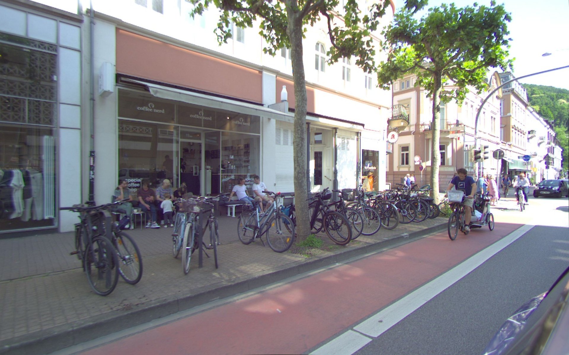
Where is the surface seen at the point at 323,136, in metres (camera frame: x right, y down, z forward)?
(2.31, -1.95, 15.91)

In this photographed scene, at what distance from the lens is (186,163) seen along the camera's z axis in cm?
1542

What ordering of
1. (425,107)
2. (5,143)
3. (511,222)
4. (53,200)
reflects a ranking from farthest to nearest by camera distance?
(425,107)
(5,143)
(511,222)
(53,200)

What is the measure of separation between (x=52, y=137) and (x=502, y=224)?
1313 centimetres

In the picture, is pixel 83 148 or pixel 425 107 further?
pixel 425 107

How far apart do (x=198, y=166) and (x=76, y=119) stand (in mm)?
4777

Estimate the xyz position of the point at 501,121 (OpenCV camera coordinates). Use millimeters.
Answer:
(30144, -6969, 40201)

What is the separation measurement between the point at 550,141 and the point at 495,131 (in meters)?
57.7

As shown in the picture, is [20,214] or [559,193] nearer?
[20,214]

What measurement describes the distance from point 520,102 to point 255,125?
5660cm

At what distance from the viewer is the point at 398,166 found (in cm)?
3192

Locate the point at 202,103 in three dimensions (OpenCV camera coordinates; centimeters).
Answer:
(-201, -174, 755)

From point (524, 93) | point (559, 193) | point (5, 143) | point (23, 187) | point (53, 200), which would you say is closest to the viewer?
point (23, 187)

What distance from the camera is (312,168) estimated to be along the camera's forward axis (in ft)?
52.3

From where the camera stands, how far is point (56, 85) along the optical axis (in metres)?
7.22

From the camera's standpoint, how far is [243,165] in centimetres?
1368

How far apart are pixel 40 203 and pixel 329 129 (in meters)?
12.3

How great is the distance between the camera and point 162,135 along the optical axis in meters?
14.9

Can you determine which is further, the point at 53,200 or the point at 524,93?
the point at 524,93

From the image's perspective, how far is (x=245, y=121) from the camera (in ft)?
44.6

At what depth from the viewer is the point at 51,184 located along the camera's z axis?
24.2ft

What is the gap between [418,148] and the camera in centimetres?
2989

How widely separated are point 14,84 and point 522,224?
17861 mm
